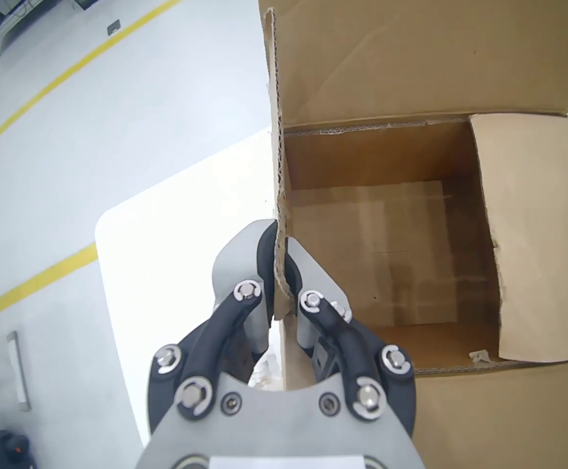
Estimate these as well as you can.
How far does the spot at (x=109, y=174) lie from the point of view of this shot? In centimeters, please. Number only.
132.7
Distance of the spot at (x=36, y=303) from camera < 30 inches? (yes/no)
no
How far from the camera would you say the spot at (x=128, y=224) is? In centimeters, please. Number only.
48.8
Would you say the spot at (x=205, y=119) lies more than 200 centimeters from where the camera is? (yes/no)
no
